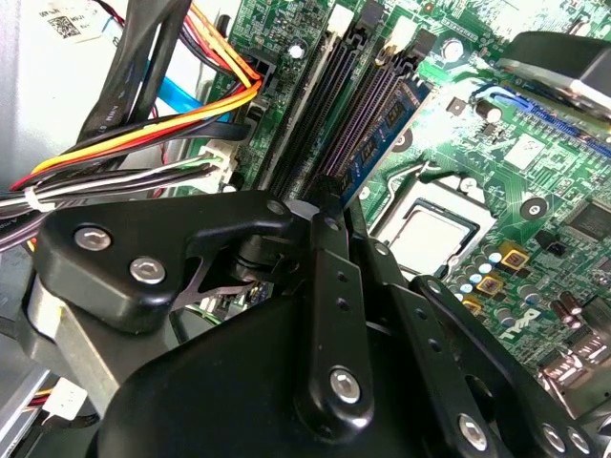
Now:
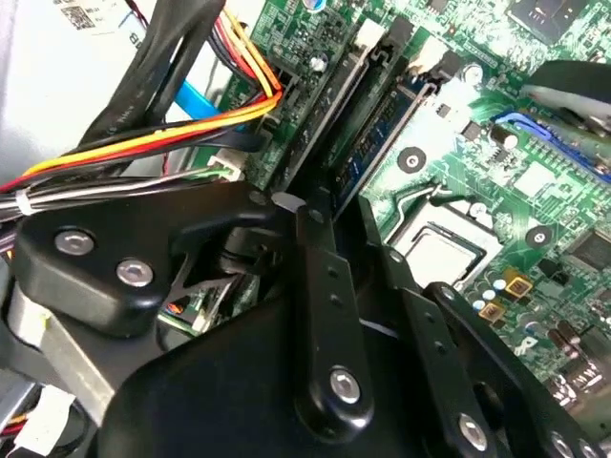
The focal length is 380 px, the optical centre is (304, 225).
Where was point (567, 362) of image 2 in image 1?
[573, 332]
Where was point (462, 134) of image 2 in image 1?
[447, 109]
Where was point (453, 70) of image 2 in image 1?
[427, 48]
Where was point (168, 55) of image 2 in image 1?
[142, 57]
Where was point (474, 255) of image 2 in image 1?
[467, 229]
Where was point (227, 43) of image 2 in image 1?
[199, 39]
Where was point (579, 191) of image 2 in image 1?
[573, 161]
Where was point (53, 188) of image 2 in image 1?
[57, 183]
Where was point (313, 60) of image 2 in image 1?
[292, 48]
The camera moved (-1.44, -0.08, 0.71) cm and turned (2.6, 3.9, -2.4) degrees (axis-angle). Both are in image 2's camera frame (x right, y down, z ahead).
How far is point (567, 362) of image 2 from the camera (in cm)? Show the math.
Same point in image 1: (573, 332)
Lens distortion: small
Corrected for the turn = (573, 332) rotated by (-2.6, -3.9, 2.4) degrees = (535, 356)
Disparity in x = 535 - 567 = -32 px
Pixels from centre = 535 - 304 = 231 px
Depth = (focal length * move right - pixels from centre * move ahead) / disparity = (380 * (-1.44) - 231 * 0.71) / (-32) = (-547.2 - 164.01) / (-32) = -711.21 / (-32) = 22.2 cm
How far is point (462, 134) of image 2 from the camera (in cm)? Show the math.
Same point in image 1: (447, 109)
Lens distortion: small
Corrected for the turn = (447, 109) rotated by (-2.6, -3.9, 2.4) degrees = (421, 135)
Disparity in x = 421 - 462 = -41 px
Pixels from centre = 421 - 304 = 117 px
Depth = (focal length * move right - pixels from centre * move ahead) / disparity = (380 * (-1.44) - 117 * 0.71) / (-41) = (-547.2 - 83.07) / (-41) = -630.27 / (-41) = 15.4 cm
